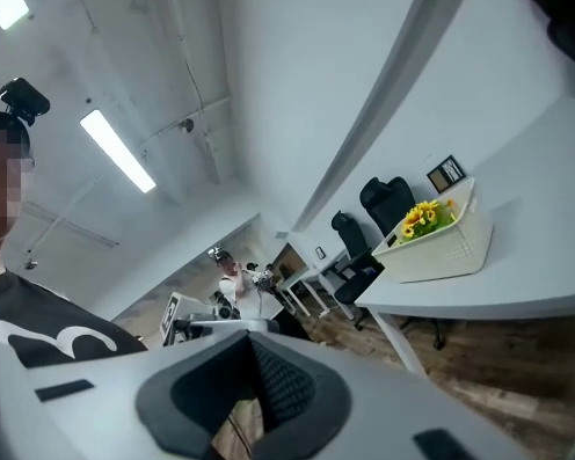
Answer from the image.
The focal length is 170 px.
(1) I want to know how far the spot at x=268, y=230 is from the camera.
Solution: The depth is 3.20 metres.
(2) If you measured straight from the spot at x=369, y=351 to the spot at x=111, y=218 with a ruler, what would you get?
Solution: About 3.69 metres apart.
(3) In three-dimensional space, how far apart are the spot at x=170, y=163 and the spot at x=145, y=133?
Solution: approx 0.65 metres
